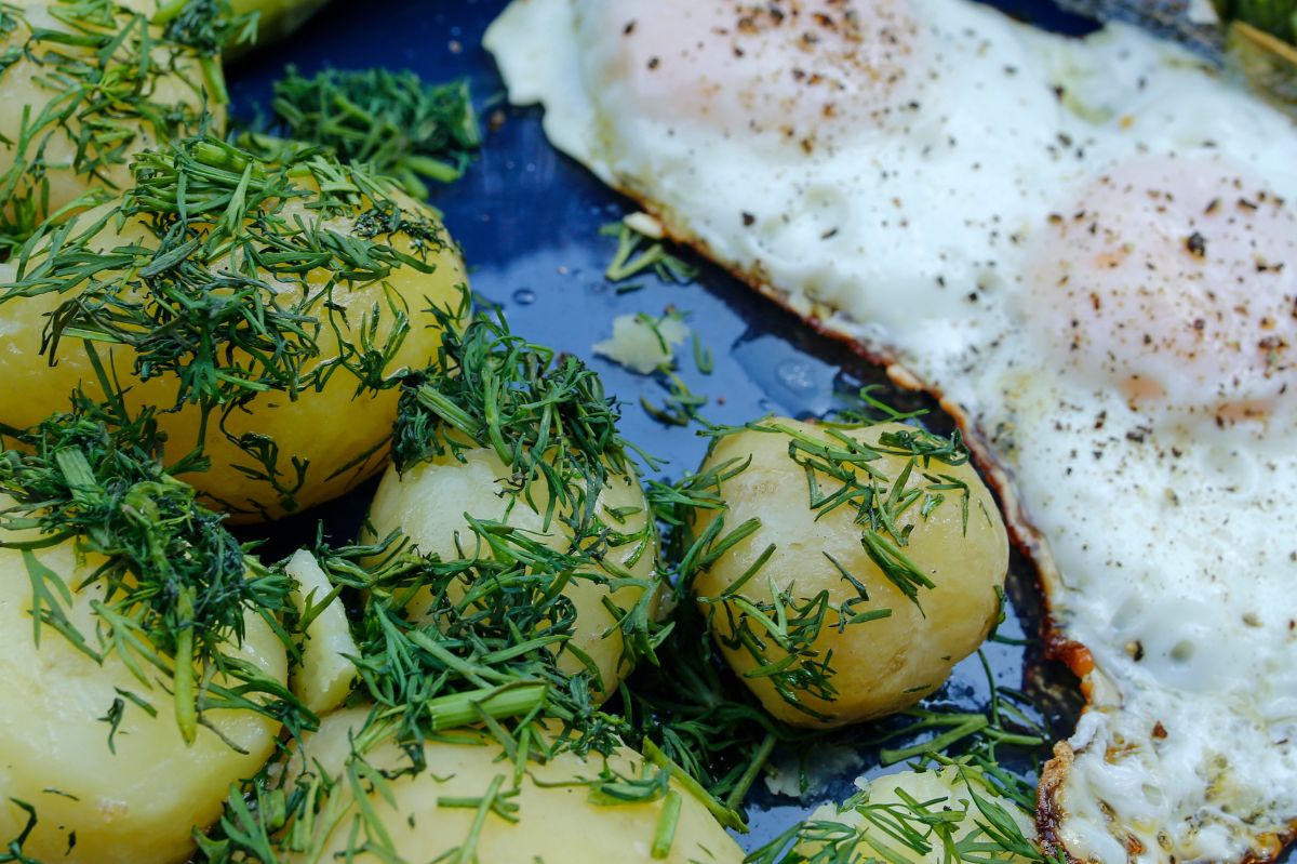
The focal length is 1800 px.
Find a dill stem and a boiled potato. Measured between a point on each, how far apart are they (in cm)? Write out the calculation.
Dill stem: pixel (186, 669), depth ≈ 21.8 cm
Boiled potato: pixel (843, 572), depth ≈ 24.4 cm
Difference across the image ≈ 8.3 cm
Depth difference = 24.4 - 21.8 = 2.6 cm
Straight-line distance = √(difference across the image² + depth difference²) = √(8.3² + 2.6²) = 8.7 cm
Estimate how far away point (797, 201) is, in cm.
32.1
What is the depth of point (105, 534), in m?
0.223
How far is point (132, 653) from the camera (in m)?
0.220
